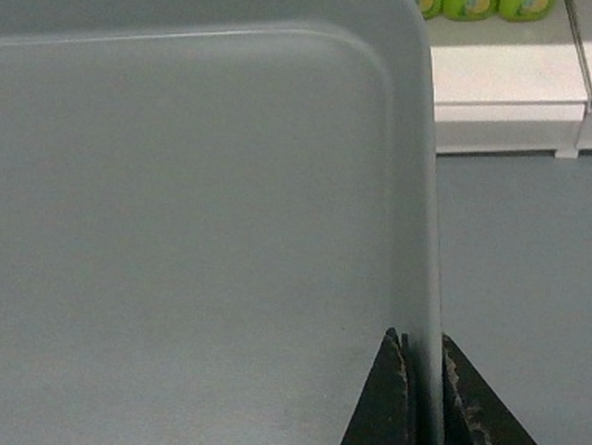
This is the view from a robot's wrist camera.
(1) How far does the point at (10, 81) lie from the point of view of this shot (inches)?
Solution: 5.8 inches, roughly.
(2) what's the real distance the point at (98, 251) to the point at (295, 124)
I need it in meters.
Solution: It's about 0.048 meters.
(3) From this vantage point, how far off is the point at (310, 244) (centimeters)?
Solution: About 12.3 centimeters.
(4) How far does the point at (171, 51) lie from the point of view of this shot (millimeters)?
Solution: It's 142 millimeters away.
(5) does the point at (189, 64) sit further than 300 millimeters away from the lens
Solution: nope
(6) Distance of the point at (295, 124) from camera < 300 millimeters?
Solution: yep
